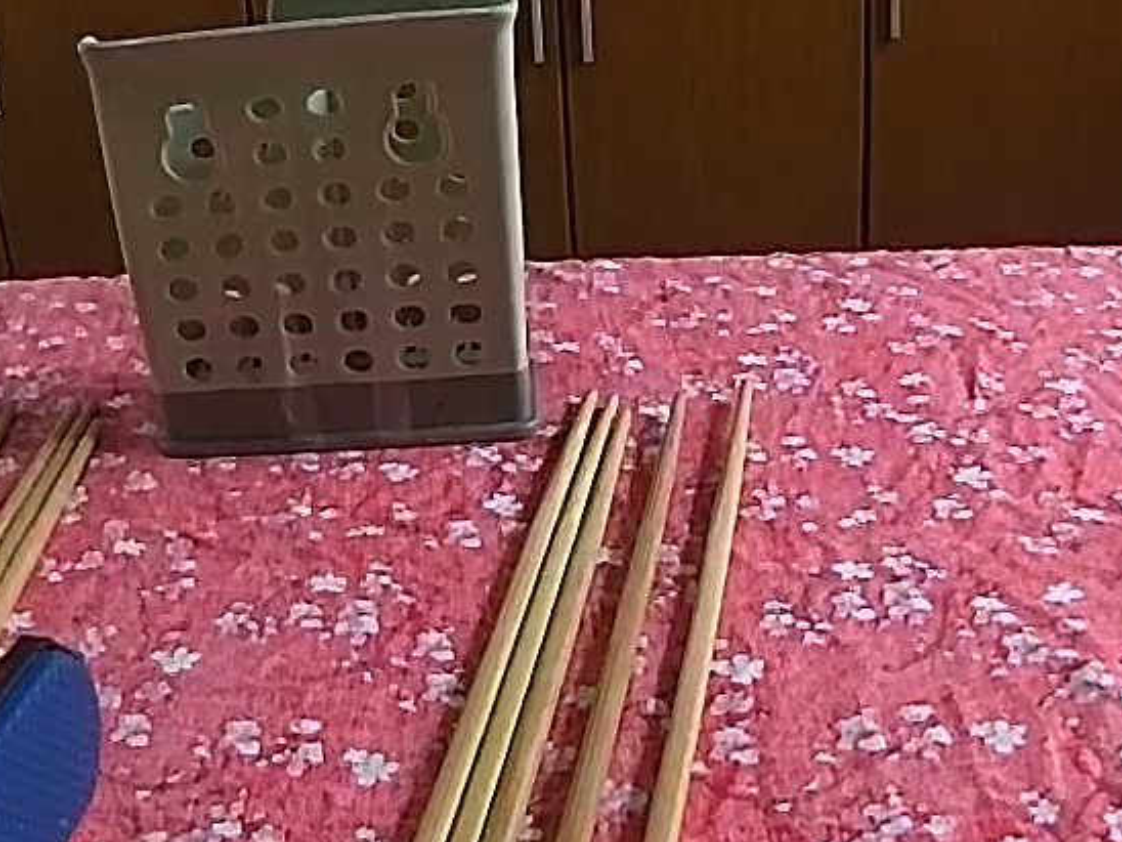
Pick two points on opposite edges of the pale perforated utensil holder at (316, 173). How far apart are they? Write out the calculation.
True size ≈ 12.8 cm
Edge pixels: (118, 224), (519, 203)
Size in the image = √((519 - 118)² + (224 - 203)²) = 402 px
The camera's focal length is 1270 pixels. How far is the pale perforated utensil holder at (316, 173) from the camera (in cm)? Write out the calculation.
Distance = focal length · true size / size in the image = 1270 · 12.8 / 402 = 40.4 cm
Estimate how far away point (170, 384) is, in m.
0.403
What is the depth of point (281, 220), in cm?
38.0
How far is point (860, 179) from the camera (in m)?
1.620
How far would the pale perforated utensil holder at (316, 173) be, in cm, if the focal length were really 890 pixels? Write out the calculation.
Distance = focal length · true size / size in the image = 890 · 12.8 / 402 = 28.3 cm
